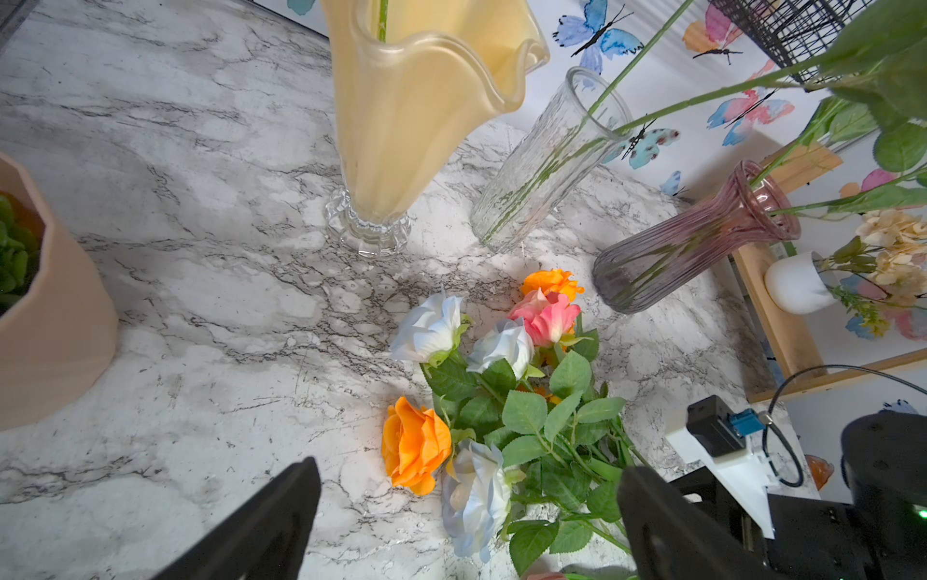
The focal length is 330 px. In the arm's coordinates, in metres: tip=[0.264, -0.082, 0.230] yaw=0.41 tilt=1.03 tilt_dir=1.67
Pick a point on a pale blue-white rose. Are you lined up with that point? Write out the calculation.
Pale blue-white rose: pixel (478, 488)
Going straight down, the gripper lands at: (350, 479)
Error right in the picture ≈ 0.091 m
Error up in the picture ≈ -0.007 m
Picture right, in the arm's axes = (cos(yaw), sin(yaw)) = (cos(0.41), sin(0.41)) = (0.917, 0.399)
Picture up, in the arm's axes = (-sin(yaw), cos(yaw)) = (-0.399, 0.917)
Move = error right * picture right + error up * picture up = 0.091 * (0.917, 0.399) + (-0.007) * (-0.399, 0.917) = (0.086, 0.030) m
New position = tip + move = (0.264, -0.082) + (0.086, 0.030) = (0.350, -0.052) m
Distance to move = sqrt(0.086^2 + 0.030^2) = 0.091 m
Lined up (within 0.02 m)? 0.091 >= 0.02, so no
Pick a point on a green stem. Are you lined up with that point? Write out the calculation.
Green stem: pixel (667, 25)
Going straight down, the gripper lands at: (350, 479)
Error right in the picture ≈ 0.173 m
Error up in the picture ≈ 0.325 m
Picture right, in the arm's axes = (cos(yaw), sin(yaw)) = (cos(0.41), sin(0.41)) = (0.917, 0.399)
Picture up, in the arm's axes = (-sin(yaw), cos(yaw)) = (-0.399, 0.917)
Move = error right * picture right + error up * picture up = 0.173 * (0.917, 0.399) + 0.325 * (-0.399, 0.917) = (0.029, 0.367) m
New position = tip + move = (0.264, -0.082) + (0.029, 0.367) = (0.293, 0.285) m
Distance to move = sqrt(0.029^2 + 0.367^2) = 0.368 m
Lined up (within 0.02 m)? 0.368 >= 0.02, so no
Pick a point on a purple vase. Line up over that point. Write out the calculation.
Purple vase: pixel (652, 262)
Going straight down, the gripper lands at: (350, 479)
Error right in the picture ≈ 0.318 m
Error up in the picture ≈ 0.227 m
Picture right, in the arm's axes = (cos(yaw), sin(yaw)) = (cos(0.41), sin(0.41)) = (0.917, 0.399)
Picture up, in the arm's axes = (-sin(yaw), cos(yaw)) = (-0.399, 0.917)
Move = error right * picture right + error up * picture up = 0.318 * (0.917, 0.399) + 0.227 * (-0.399, 0.917) = (0.201, 0.335) m
New position = tip + move = (0.264, -0.082) + (0.201, 0.335) = (0.465, 0.253) m
Distance to move = sqrt(0.201^2 + 0.335^2) = 0.391 m
Already lined up (within 0.02 m)? 0.391 >= 0.02, so no
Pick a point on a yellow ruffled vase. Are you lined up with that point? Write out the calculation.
Yellow ruffled vase: pixel (423, 85)
Going straight down, the gripper lands at: (350, 479)
Error right in the picture ≈ -0.023 m (as if seen from straight overhead; perspective puts the point's pixel right of the landing spot)
Error up in the picture ≈ 0.171 m
Picture right, in the arm's axes = (cos(yaw), sin(yaw)) = (cos(0.41), sin(0.41)) = (0.917, 0.399)
Picture up, in the arm's axes = (-sin(yaw), cos(yaw)) = (-0.399, 0.917)
Move = error right * picture right + error up * picture up = -0.023 * (0.917, 0.399) + 0.171 * (-0.399, 0.917) = (-0.089, 0.148) m
New position = tip + move = (0.264, -0.082) + (-0.089, 0.148) = (0.175, 0.066) m
Distance to move = sqrt((-0.089)^2 + 0.148^2) = 0.173 m
Lined up (within 0.02 m)? 0.173 >= 0.02, so no
